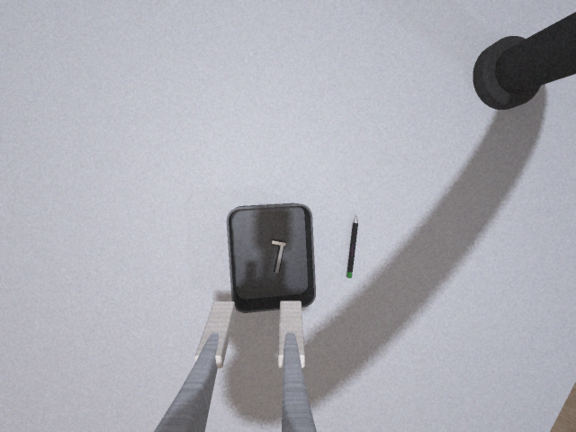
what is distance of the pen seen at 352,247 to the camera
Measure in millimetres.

367 millimetres

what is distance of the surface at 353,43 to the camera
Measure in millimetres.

356 millimetres

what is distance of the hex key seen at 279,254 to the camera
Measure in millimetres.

353 millimetres

